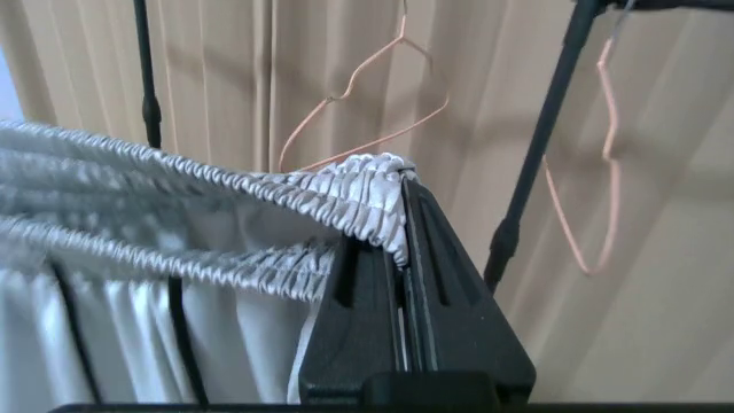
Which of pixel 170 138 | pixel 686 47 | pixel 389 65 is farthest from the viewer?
pixel 170 138

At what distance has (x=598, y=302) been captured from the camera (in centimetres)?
73.3

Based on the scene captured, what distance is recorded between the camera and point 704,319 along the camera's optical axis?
0.680 meters

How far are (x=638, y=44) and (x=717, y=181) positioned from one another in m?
0.257

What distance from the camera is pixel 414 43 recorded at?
67.4cm

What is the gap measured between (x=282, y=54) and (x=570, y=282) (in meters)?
0.745

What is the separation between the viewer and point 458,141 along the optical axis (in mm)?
700

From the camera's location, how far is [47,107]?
115.5 cm

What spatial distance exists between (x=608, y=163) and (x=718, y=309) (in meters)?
0.346

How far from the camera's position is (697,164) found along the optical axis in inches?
23.02

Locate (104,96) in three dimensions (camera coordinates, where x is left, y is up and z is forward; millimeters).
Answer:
(726, 304, 1016)

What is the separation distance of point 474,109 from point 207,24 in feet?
1.885

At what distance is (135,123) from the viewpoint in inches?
39.62

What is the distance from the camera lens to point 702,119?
22.03 inches

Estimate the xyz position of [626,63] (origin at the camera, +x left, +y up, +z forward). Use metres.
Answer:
(-0.403, 0.220, 0.567)

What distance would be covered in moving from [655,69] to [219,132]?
86.6 centimetres

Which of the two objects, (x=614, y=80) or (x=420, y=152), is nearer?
(x=614, y=80)

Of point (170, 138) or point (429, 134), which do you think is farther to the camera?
point (170, 138)

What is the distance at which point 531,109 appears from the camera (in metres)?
0.634

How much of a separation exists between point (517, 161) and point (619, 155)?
0.530 ft

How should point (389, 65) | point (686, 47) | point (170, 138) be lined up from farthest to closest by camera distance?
1. point (170, 138)
2. point (389, 65)
3. point (686, 47)

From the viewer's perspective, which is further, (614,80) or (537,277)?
(537,277)

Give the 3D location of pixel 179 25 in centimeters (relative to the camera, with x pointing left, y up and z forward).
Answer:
(40.8, 39.4, 80.1)
